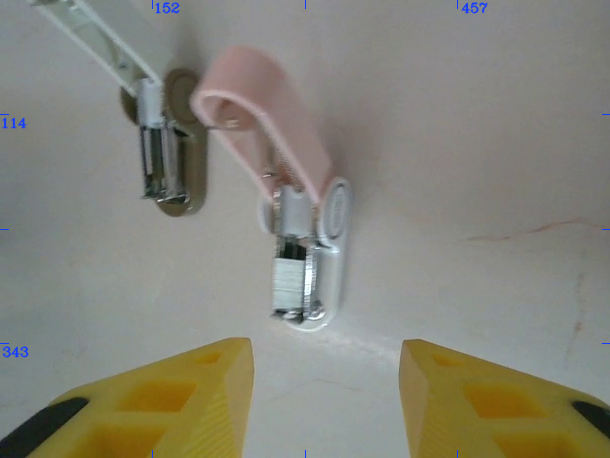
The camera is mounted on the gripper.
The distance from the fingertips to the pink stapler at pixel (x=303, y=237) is six centimetres.
